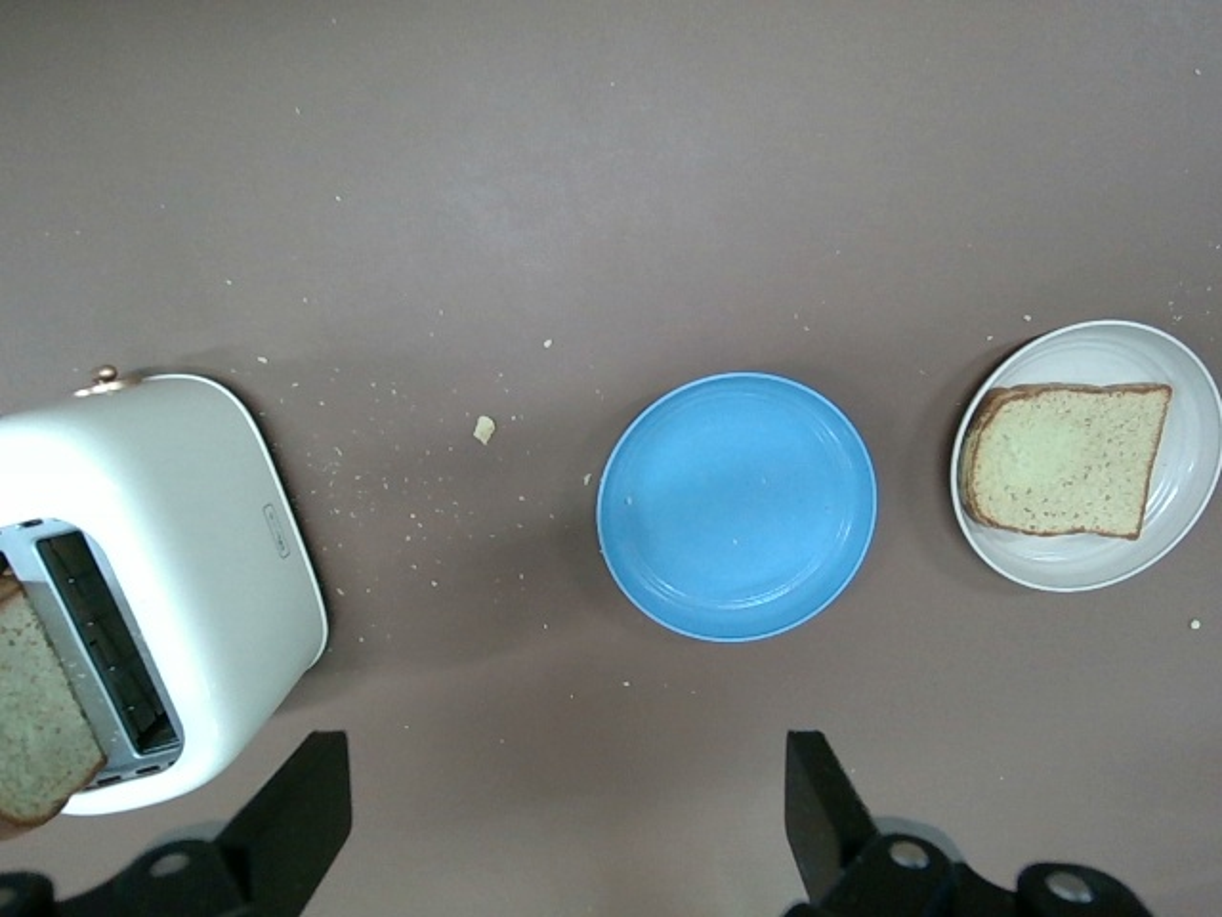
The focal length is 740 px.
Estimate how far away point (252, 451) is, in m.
0.491
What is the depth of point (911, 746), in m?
0.598
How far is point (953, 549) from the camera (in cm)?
55.9
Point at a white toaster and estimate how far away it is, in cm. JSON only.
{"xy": [172, 516], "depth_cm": 39.1}
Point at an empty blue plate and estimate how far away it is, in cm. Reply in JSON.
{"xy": [737, 505], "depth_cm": 53.9}
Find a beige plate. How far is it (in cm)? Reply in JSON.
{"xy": [1184, 383], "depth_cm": 51.6}
